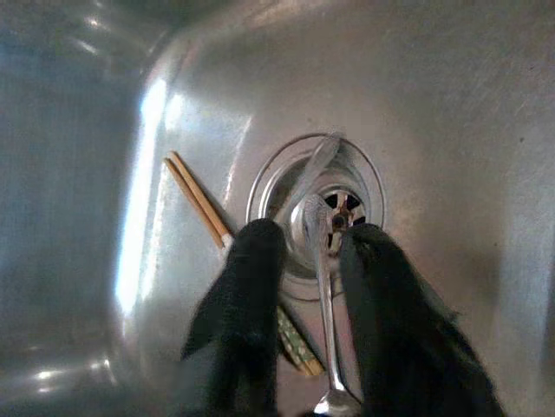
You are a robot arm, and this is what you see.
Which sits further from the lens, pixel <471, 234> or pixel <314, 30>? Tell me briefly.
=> Pixel <314, 30> sits farther back.
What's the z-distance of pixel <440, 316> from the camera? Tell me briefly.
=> About 6.5 cm.
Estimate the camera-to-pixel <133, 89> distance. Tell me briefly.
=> Roughly 30.7 cm.
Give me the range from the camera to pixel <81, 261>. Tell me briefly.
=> Its depth is about 29.8 cm.
